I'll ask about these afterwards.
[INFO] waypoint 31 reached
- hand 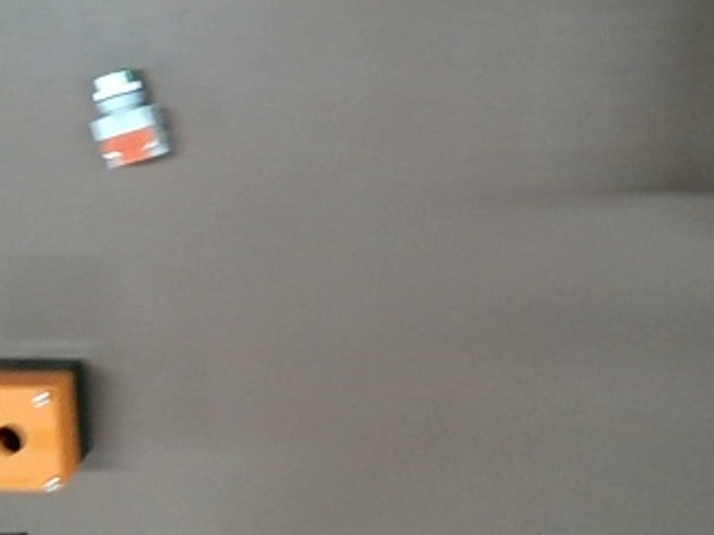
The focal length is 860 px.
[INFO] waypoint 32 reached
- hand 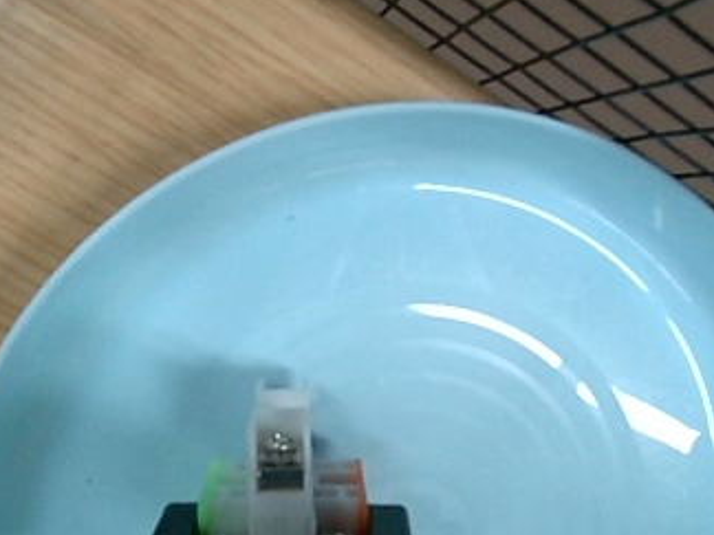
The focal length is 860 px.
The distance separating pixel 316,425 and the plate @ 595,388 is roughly 6.1 cm.
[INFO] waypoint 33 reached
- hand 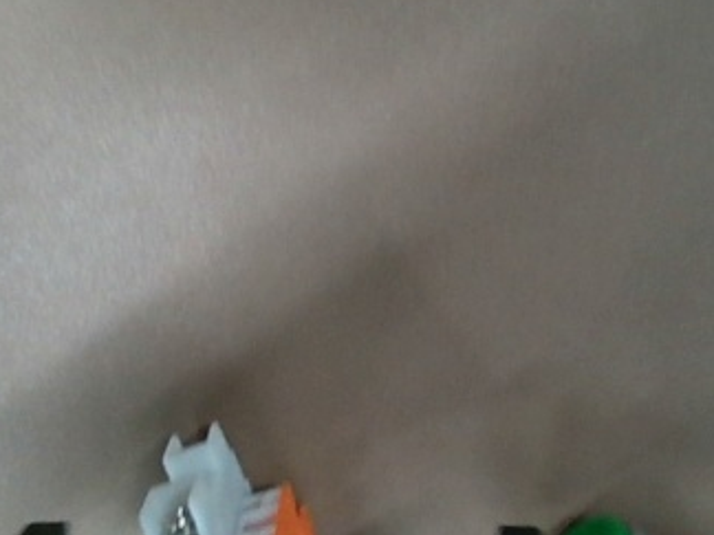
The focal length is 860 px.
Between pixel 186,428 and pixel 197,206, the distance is 4.6 cm.
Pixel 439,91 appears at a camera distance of 16.2 cm.
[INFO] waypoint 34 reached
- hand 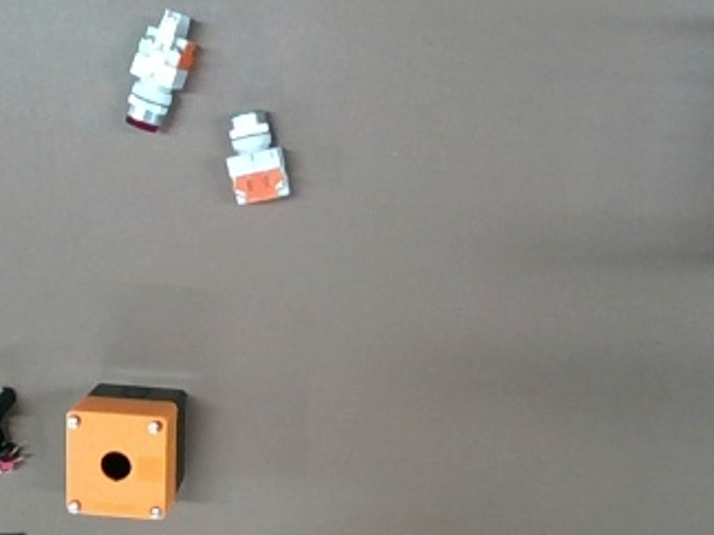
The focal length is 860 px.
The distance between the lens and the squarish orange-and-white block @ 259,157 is 59.0 cm.
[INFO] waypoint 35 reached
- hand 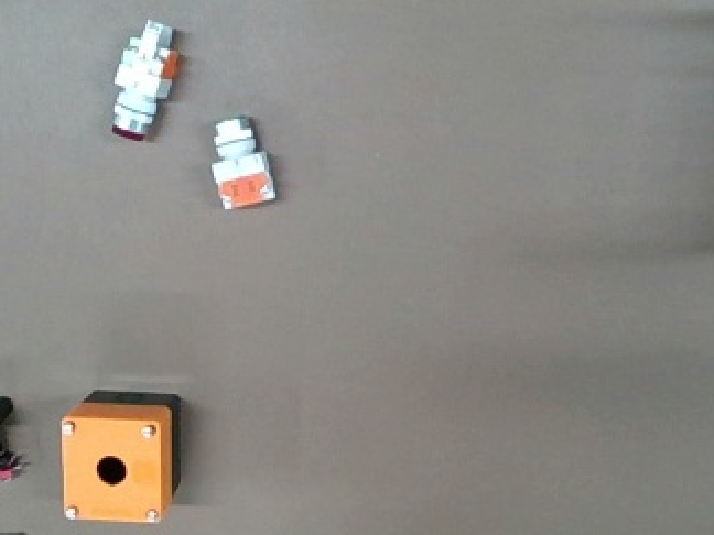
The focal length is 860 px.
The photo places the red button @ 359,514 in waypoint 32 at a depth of 14.7 cm.
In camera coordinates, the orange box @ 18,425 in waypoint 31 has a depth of 58.6 cm.
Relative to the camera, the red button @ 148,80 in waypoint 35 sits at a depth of 58.4 cm.
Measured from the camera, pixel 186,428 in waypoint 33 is 17.5 cm away.
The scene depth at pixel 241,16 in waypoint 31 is 58.0 cm.
